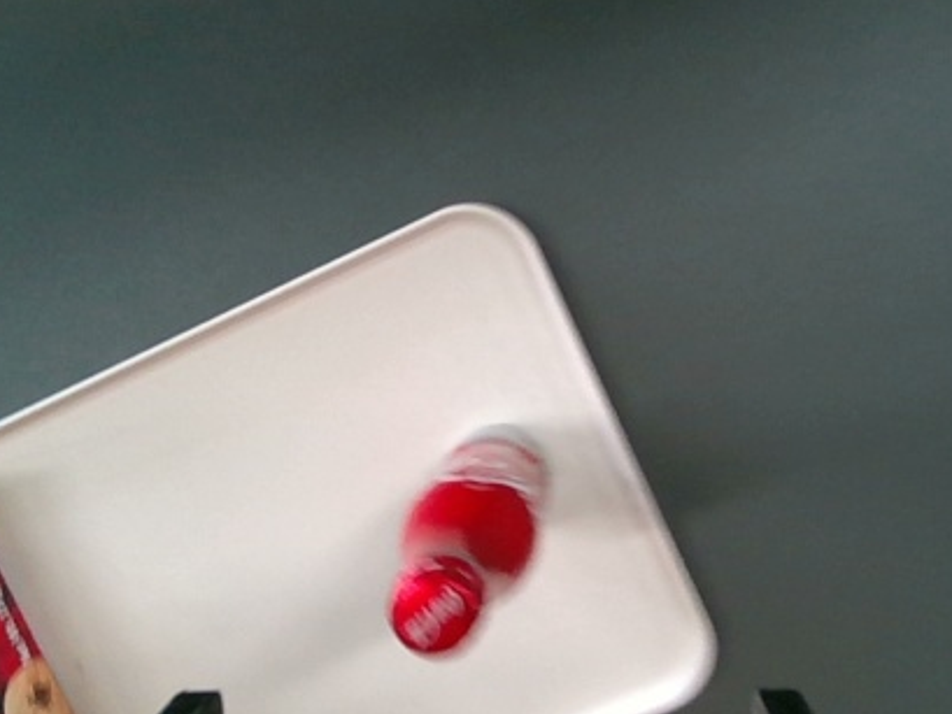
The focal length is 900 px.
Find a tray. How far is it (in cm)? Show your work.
Position in the image: (201, 470)
Edges: (67, 692), (617, 429)
Size in pixels = sqrt((617 - 67)**2 + (692 - 429)**2) = 610 px
Physical size ~ 31.3 cm
Distance = focal length * physical size / size in pixels = 900 * 31.3 / 610 = 46.2 cm
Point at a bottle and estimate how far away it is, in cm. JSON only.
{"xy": [452, 550], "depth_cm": 31.2}
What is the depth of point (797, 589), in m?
0.45
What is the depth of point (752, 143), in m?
0.42
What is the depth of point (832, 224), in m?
0.43
